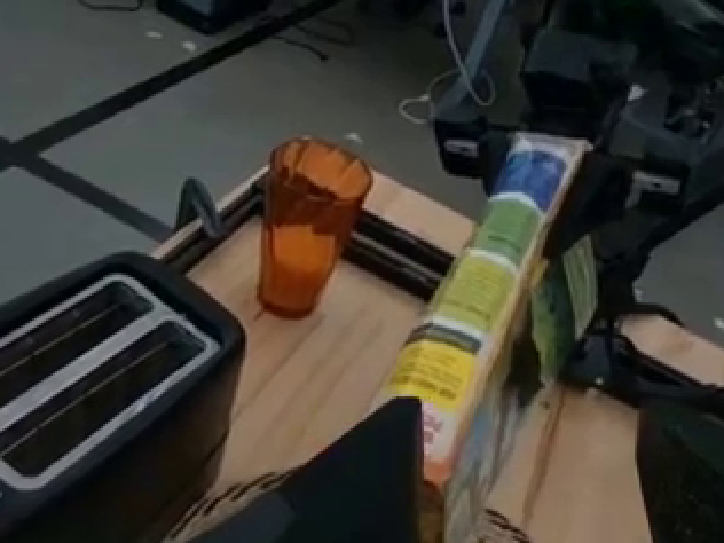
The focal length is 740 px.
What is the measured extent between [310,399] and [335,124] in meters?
2.242

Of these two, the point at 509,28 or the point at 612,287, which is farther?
the point at 509,28

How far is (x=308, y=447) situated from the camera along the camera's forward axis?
0.638 metres

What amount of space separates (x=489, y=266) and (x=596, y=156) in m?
0.132

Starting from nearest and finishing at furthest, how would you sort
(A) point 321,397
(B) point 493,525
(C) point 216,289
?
(B) point 493,525 → (A) point 321,397 → (C) point 216,289

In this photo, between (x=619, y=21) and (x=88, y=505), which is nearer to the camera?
(x=88, y=505)

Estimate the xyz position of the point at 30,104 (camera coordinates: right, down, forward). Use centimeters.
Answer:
(-96.9, -49.4, 239.9)

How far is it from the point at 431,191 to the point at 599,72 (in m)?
2.211

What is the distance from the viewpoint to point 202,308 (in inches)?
19.89

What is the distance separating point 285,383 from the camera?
687 millimetres

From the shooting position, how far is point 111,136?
2.392m

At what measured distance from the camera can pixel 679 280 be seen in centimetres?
258.2

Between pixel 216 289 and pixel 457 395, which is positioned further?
pixel 216 289

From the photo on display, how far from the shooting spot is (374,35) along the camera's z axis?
3508mm

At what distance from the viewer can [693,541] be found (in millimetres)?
80

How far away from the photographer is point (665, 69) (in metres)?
0.510

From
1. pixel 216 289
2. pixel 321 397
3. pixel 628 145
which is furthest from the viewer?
pixel 216 289

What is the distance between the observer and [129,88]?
8.594 feet

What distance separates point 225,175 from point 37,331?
1978 mm

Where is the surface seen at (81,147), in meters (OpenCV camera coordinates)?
(-0.799, -0.355, 2.314)

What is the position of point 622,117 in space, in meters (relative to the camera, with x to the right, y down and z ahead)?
(0.174, -0.103, 0.482)

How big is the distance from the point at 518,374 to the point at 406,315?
0.326 m

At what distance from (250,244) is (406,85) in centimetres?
252.8
